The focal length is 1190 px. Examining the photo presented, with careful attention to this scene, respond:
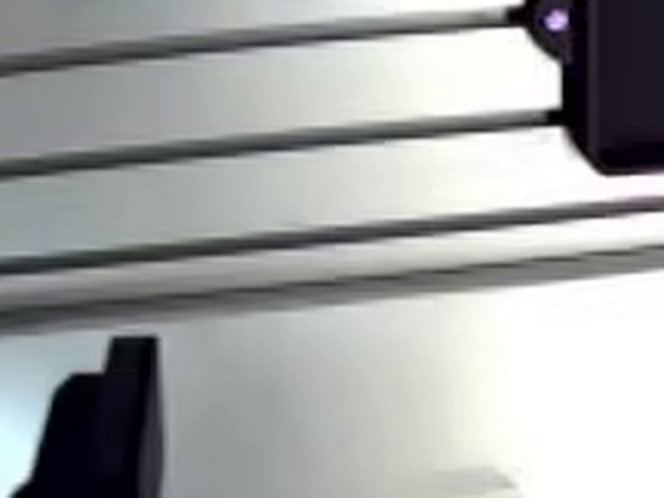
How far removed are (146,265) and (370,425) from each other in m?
0.142

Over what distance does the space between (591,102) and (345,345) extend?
0.549 ft

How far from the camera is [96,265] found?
560 mm

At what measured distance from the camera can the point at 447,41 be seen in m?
0.527

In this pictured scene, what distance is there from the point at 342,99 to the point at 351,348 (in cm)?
12.6

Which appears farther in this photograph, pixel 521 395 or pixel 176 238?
pixel 521 395

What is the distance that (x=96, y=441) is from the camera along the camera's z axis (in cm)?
13.6

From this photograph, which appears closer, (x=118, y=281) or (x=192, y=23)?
(x=192, y=23)

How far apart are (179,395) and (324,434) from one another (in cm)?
7.7

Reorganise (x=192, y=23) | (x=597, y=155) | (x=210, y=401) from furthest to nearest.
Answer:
(x=210, y=401) > (x=597, y=155) > (x=192, y=23)

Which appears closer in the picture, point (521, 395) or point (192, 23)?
point (192, 23)

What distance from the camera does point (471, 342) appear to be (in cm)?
58.7

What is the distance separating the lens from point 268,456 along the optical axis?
60.4cm

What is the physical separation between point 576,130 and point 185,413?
237 mm

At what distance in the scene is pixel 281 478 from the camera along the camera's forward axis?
1.999 ft

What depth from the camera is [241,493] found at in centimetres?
61.1

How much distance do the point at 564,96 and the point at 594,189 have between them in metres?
0.052

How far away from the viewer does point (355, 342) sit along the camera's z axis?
22.84 inches

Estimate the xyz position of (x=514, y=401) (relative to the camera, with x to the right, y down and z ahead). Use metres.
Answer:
(0.095, 0.079, 0.604)

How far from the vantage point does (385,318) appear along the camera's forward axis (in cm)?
57.6

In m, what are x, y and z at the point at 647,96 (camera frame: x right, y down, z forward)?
(0.150, -0.071, 0.544)

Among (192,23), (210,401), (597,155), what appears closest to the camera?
(192,23)

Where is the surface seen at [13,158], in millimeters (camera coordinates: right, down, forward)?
(-147, -42, 533)
